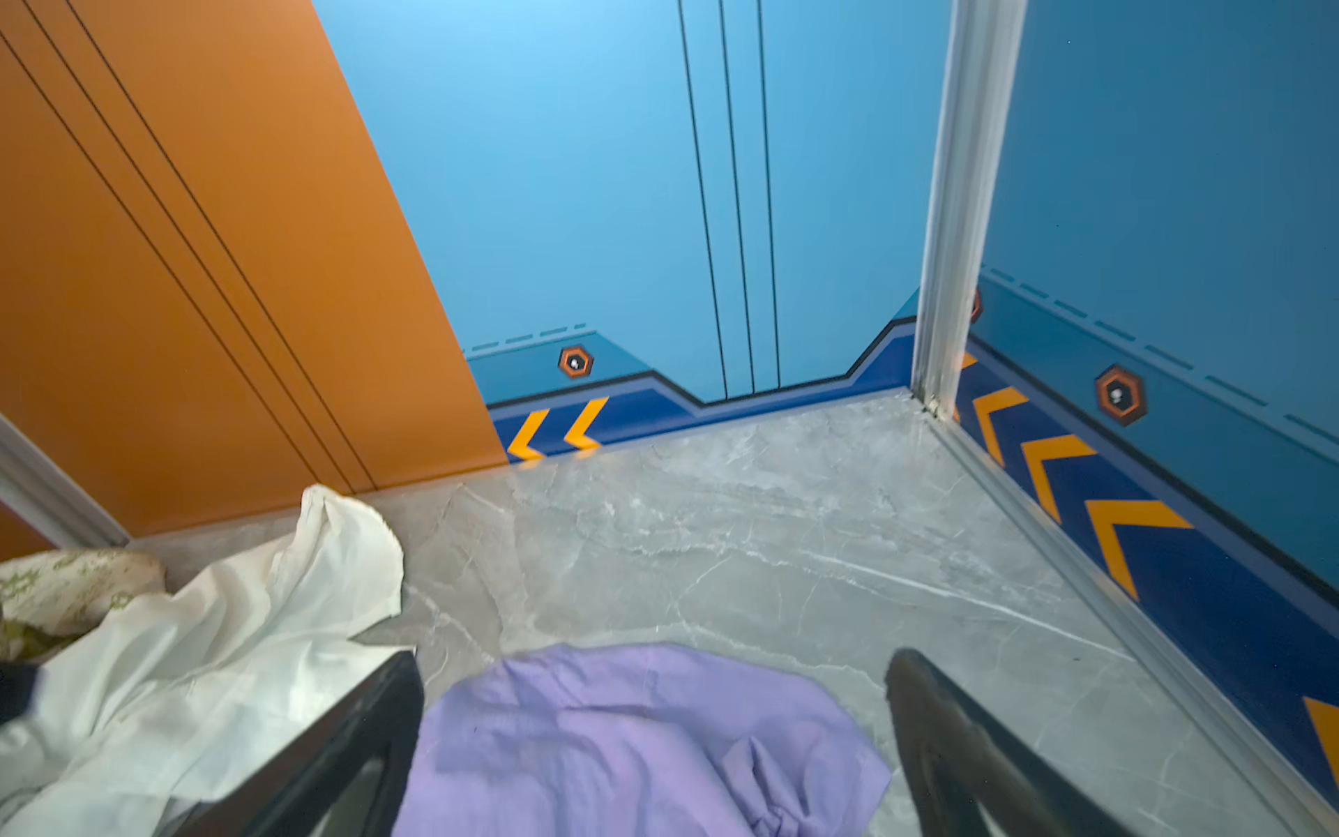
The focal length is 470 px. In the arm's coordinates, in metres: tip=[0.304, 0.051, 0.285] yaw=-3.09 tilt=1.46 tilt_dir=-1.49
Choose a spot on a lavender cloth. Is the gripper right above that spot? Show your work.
Lavender cloth: pixel (630, 739)
Going straight down, the gripper lands: below the image
Error right in the image ≈ -0.072 m
Error up in the image ≈ 0.111 m
Image right, in the arm's axes = (cos(yaw), sin(yaw)) = (cos(-3.09), sin(-3.09)) = (-0.999, -0.052)
Image up, in the arm's axes = (-sin(yaw), cos(yaw)) = (0.052, -0.999)
Move = error right × image right + error up × image up = -0.072 × (-0.999, -0.052) + 0.111 × (0.052, -0.999) = (0.078, -0.107) m
Target = tip + move = (0.304, 0.051) + (0.078, -0.107) = (0.382, -0.056) m
Distance to move = √(0.078² + (-0.107)²) = 0.132 m
Lined up (within 0.02 m)? 0.132 ≥ 0.02, so no
